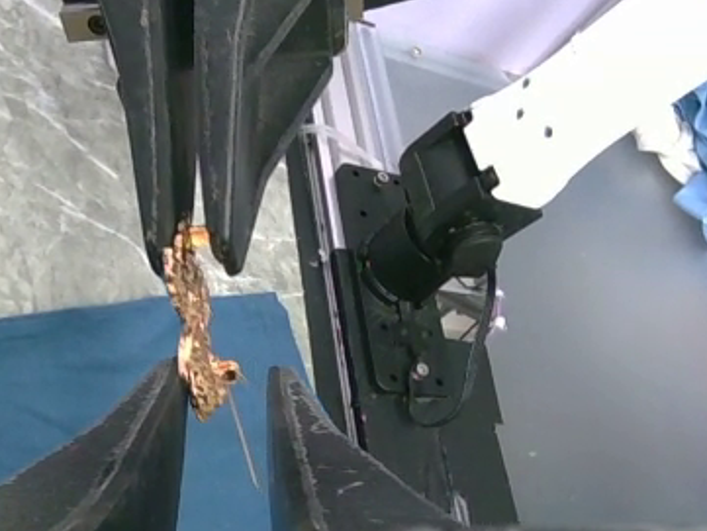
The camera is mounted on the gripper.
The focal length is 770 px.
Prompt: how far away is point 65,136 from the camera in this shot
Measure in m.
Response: Somewhere near 0.518 meters.

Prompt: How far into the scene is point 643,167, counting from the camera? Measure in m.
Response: About 0.895 meters.

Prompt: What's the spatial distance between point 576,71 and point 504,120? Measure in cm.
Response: Approximately 5.0 centimeters.

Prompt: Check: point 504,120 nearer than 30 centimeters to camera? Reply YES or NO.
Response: NO

